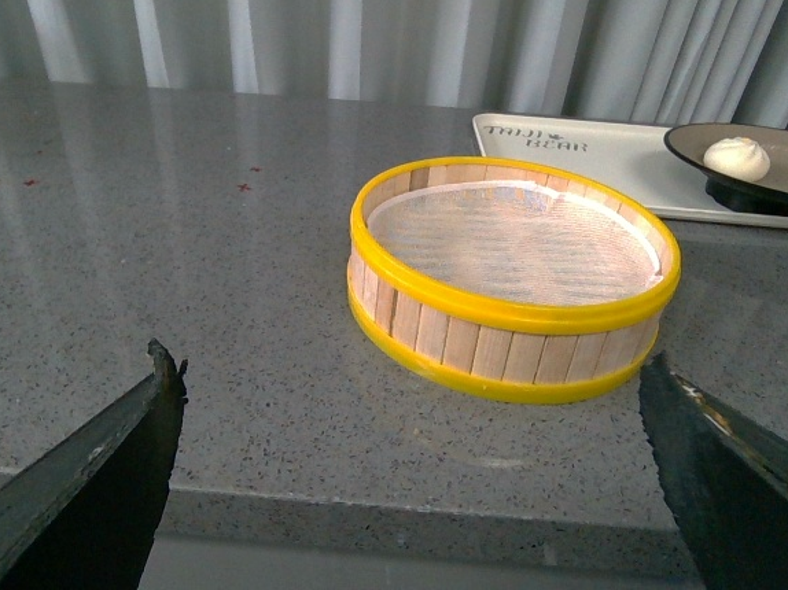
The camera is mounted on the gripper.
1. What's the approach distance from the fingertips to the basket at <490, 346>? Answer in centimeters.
I'd say 16.2 cm.
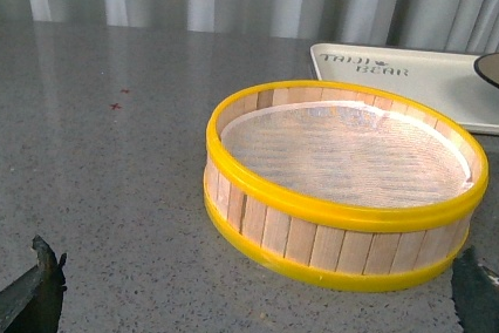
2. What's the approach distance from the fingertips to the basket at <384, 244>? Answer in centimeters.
I'd say 15.7 cm.
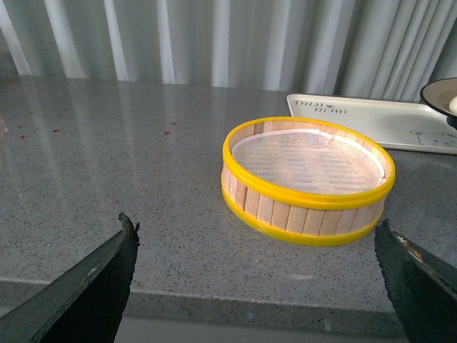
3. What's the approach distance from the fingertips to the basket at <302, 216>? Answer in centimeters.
I'd say 15.8 cm.
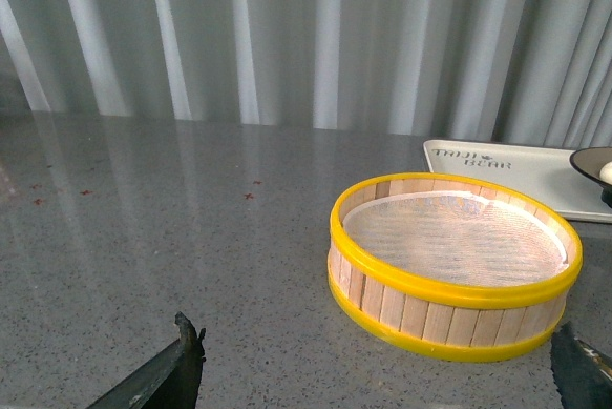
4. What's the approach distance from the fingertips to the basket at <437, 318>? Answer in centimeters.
I'd say 16.2 cm.
